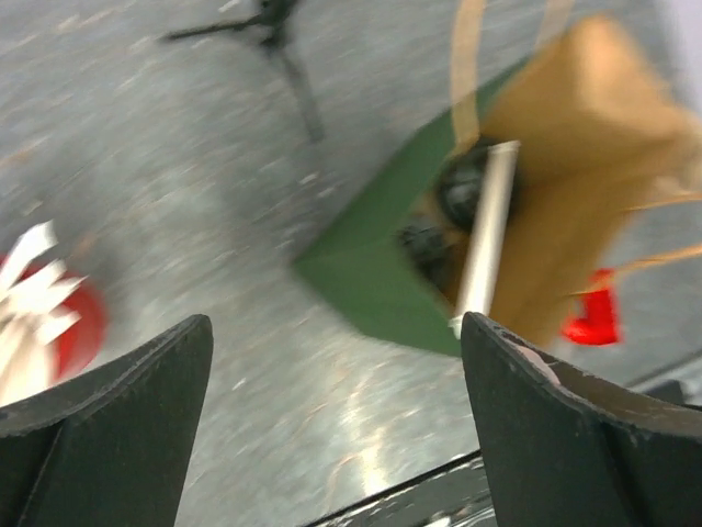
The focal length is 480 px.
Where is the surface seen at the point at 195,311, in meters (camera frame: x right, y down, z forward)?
(-0.155, 0.048, 0.470)

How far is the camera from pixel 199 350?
0.132 metres

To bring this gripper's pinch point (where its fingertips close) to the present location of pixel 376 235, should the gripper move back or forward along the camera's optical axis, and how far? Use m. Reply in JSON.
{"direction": "forward", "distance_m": 0.128}

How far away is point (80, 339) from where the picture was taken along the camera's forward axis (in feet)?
1.228

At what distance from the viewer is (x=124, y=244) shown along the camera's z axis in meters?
0.455

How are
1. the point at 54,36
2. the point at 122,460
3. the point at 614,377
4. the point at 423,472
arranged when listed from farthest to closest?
the point at 614,377 > the point at 423,472 > the point at 54,36 > the point at 122,460

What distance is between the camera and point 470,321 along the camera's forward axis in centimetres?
13.9

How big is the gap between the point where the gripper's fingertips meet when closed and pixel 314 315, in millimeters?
361

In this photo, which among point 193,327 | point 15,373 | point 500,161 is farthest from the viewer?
point 500,161

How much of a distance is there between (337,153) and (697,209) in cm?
54.7

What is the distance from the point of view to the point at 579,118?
364 mm

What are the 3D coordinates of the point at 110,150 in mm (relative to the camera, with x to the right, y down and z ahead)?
(-236, -110, 457)

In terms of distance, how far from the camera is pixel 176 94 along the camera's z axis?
0.480m

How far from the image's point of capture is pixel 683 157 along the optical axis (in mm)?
315

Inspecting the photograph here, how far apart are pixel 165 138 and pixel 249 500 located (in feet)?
1.225

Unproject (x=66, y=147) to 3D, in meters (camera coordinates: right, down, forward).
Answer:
(-0.273, -0.111, 0.445)

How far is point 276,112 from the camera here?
0.511 meters

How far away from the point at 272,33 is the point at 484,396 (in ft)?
1.574

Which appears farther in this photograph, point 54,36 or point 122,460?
point 54,36

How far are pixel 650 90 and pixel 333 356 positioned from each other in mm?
362

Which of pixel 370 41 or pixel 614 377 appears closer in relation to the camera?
pixel 370 41

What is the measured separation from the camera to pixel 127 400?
0.288 ft

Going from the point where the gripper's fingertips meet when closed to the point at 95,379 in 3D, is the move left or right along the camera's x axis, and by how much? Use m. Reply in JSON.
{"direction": "left", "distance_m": 0.045}

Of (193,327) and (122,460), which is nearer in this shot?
(122,460)

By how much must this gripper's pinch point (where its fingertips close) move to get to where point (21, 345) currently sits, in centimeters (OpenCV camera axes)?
(-21.3, 3.5, 15.7)

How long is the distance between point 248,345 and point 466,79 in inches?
16.22
